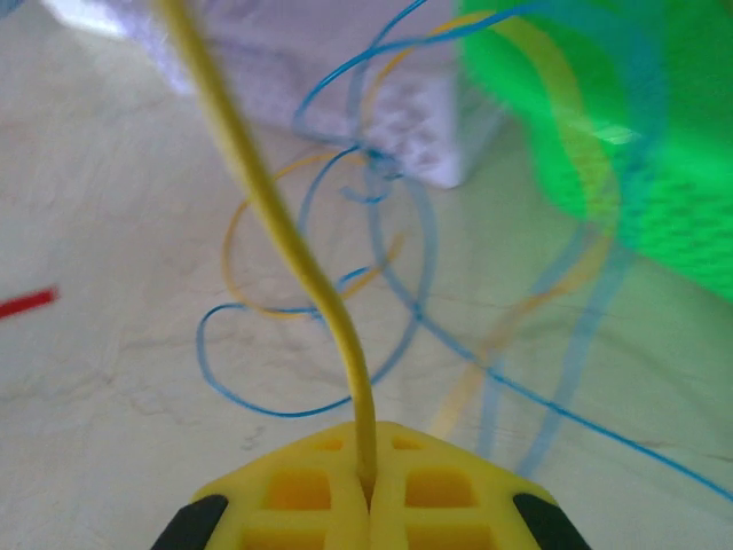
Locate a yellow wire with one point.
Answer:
(247,160)

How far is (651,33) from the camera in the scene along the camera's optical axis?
0.431 ft

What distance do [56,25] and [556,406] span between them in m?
0.55

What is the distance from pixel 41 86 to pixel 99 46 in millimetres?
61

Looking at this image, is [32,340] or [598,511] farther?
[32,340]

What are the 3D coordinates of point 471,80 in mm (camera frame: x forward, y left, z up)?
(177, -43, 77)

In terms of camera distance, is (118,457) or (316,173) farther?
(316,173)

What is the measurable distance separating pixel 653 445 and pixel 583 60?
0.447ft

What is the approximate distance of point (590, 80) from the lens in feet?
0.41

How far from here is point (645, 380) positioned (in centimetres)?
17.5

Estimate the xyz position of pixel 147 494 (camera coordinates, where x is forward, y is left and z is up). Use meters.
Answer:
(0.197, 0.094, -0.096)

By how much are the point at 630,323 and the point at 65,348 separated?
28.2 centimetres

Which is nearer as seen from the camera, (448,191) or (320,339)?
(320,339)

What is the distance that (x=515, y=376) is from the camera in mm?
186

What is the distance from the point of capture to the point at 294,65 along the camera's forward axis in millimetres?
207

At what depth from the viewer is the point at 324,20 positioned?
32.9 centimetres

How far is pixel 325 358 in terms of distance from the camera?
209mm

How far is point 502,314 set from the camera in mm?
200
